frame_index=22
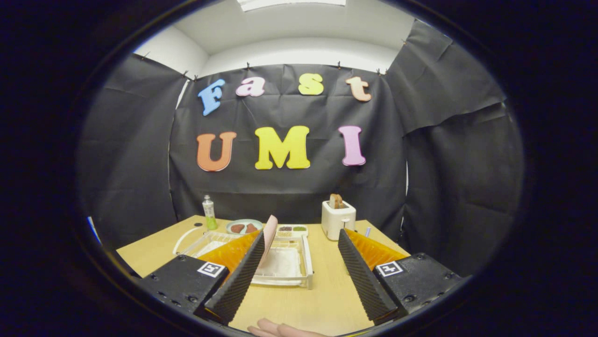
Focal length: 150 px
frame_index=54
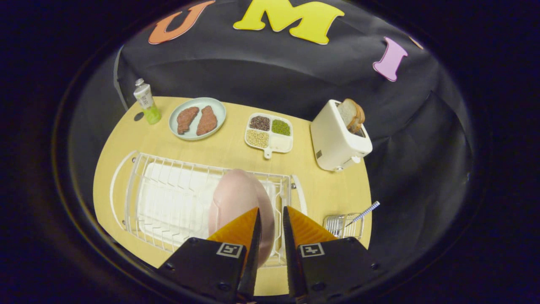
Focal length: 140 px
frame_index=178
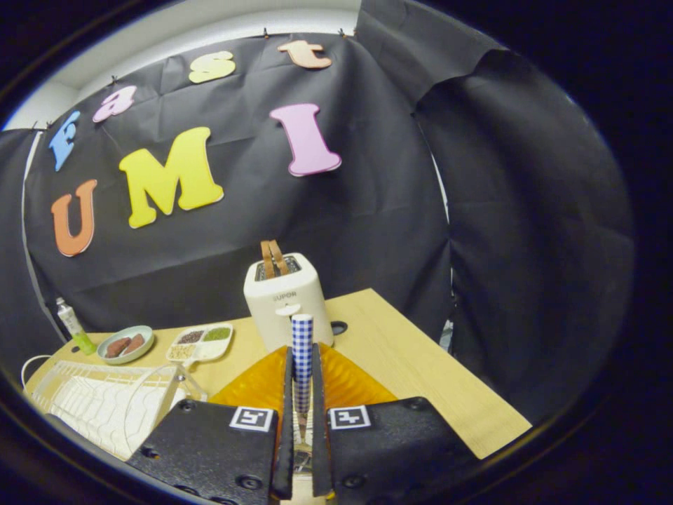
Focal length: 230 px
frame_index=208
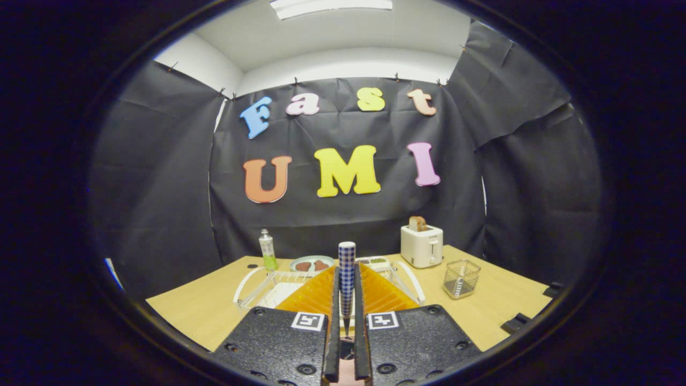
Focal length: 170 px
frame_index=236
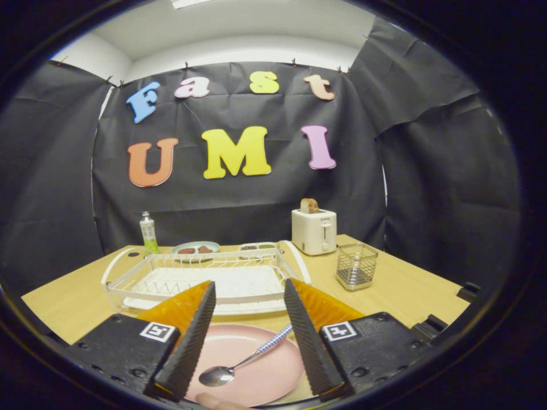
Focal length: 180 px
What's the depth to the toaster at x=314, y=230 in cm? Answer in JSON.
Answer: {"value_cm": 60.2}
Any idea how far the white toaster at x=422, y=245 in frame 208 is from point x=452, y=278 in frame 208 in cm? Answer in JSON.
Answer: {"value_cm": 20.4}
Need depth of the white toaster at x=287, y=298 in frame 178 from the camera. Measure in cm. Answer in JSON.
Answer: {"value_cm": 29.8}
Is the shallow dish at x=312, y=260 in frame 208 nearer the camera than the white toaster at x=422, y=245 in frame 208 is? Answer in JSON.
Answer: {"value": false}
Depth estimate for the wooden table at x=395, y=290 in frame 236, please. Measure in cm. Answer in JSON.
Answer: {"value_cm": 31.3}
